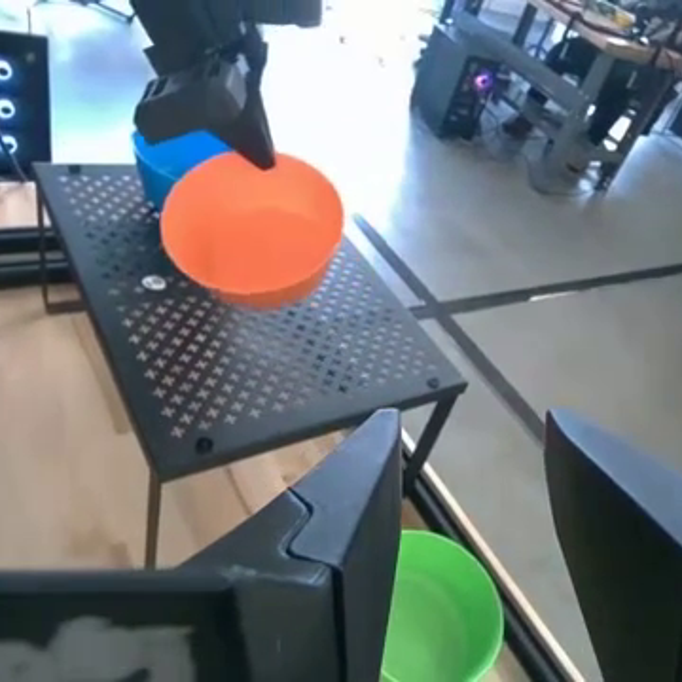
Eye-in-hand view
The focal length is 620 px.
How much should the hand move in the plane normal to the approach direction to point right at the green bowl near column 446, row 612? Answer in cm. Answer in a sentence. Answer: In the gripper's own frame, pointing the fingers straight at the green bowl near column 446, row 612 calls for a shift of 0.2 centimeters right and 31.9 centimeters down.
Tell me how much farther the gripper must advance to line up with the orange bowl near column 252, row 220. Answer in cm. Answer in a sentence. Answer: The axial distance from the jaws to the orange bowl near column 252, row 220 is 35.4 centimeters.
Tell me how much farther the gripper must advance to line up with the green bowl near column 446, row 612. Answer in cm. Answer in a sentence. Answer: The axial distance from the jaws to the green bowl near column 446, row 612 is 28.2 centimeters.
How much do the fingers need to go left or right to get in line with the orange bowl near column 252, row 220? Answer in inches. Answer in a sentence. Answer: The left/right gap between the gripper fingers and the orange bowl near column 252, row 220 measures 5.5 inches left.
